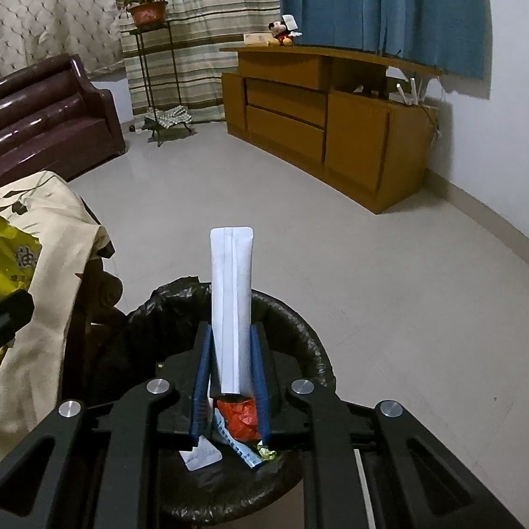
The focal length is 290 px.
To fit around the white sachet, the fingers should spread 17 mm.
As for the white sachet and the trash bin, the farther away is the trash bin.
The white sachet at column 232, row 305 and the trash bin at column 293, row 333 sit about 163 mm from each other.
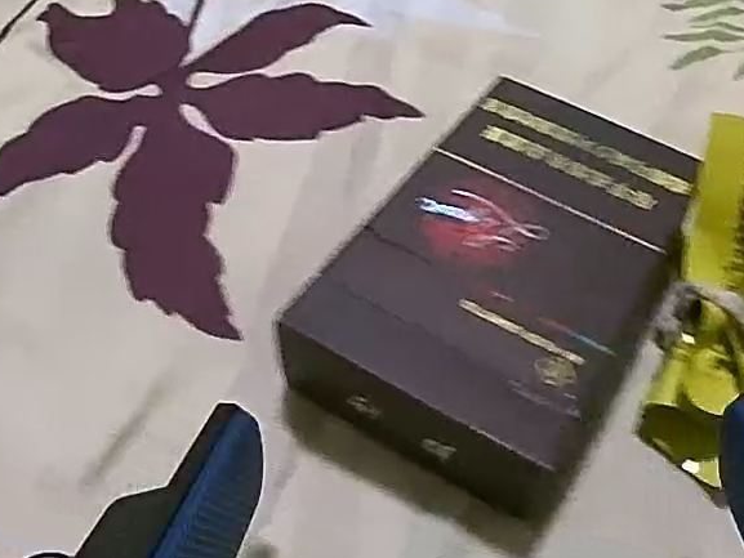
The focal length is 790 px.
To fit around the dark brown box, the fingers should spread 58 mm.
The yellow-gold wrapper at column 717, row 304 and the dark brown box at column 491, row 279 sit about 46 mm from each other.
